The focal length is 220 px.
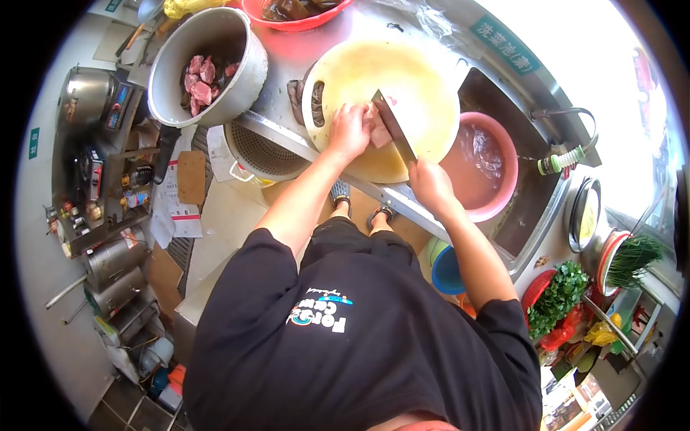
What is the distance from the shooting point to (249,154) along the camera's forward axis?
597mm

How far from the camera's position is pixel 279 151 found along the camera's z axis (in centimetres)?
65.8

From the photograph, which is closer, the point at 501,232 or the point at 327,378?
the point at 327,378

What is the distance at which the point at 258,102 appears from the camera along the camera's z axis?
1.509ft

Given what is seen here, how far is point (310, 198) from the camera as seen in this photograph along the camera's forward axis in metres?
0.358

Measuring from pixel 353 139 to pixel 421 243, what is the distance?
1.077 meters

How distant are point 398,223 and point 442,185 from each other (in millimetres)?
904

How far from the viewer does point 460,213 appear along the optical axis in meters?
0.345

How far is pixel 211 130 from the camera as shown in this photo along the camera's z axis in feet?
3.699

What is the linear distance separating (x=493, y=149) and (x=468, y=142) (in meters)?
0.102

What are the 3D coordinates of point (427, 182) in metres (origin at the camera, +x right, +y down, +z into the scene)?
(0.131, -0.068, 0.370)

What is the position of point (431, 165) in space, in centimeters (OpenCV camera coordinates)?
(14.5, -10.1, 37.7)

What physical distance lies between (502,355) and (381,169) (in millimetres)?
464

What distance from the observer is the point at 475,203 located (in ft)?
2.228

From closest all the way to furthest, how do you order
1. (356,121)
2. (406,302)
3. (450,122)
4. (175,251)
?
(406,302) < (356,121) < (450,122) < (175,251)

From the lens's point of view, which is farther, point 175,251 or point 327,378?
point 175,251

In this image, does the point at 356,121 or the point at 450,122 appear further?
the point at 450,122

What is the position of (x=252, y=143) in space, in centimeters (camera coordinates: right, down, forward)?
(-31.2, -24.3, 61.4)

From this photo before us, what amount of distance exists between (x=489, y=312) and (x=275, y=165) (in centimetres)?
64.5

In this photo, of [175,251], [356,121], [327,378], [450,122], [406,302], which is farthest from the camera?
[175,251]

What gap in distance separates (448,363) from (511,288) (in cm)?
21.1

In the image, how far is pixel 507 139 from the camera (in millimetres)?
585

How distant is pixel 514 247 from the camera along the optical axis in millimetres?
637
